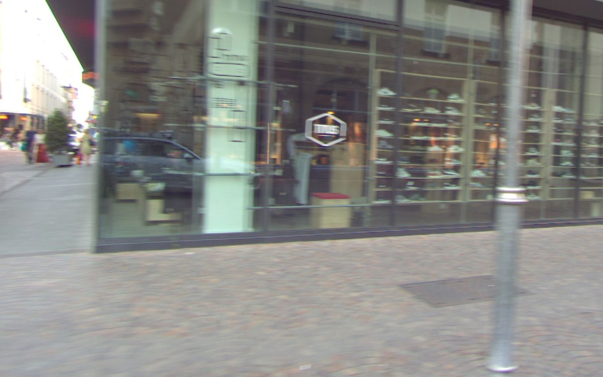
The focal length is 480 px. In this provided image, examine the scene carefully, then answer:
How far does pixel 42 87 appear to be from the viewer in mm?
82419

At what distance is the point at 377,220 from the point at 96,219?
13.6 ft

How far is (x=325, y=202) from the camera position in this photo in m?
7.21

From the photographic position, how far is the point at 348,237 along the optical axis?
6.98 meters

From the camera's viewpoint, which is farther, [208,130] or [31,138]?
[31,138]

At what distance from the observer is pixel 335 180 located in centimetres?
854

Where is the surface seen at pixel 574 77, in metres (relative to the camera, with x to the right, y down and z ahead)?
(6.11, -2.39, 10.09)

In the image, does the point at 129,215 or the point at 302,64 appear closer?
the point at 129,215

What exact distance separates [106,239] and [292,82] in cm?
1391

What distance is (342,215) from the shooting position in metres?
7.28

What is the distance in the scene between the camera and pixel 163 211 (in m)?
6.43

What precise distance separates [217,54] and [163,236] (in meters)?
2.43

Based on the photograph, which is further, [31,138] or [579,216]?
[31,138]

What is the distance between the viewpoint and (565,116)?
8.67 meters

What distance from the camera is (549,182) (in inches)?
418

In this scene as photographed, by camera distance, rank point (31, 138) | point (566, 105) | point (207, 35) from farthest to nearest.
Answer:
point (31, 138) > point (566, 105) > point (207, 35)

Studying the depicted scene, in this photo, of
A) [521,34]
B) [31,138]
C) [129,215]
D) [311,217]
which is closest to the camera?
[521,34]

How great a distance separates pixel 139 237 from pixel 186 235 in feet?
1.91

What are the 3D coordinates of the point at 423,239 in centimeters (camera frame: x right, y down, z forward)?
(180, 73, 699)

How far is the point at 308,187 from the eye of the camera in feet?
27.7

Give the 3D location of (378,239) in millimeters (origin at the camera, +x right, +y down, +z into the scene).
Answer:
(1123, 716, 6883)

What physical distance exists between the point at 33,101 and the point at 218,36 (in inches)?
3249

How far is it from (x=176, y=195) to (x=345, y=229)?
2417 mm
